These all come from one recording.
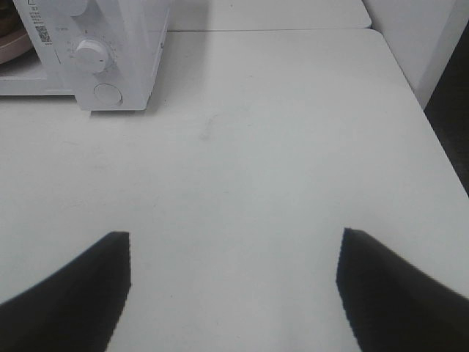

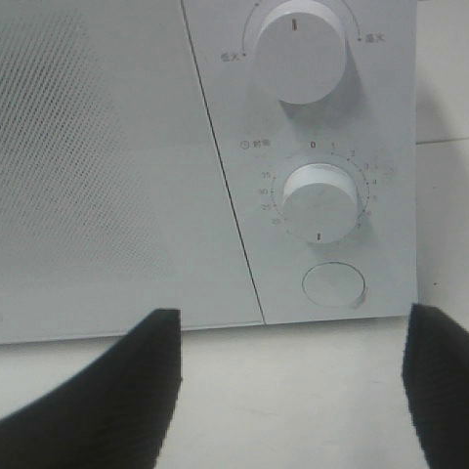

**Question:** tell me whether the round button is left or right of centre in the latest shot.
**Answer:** right

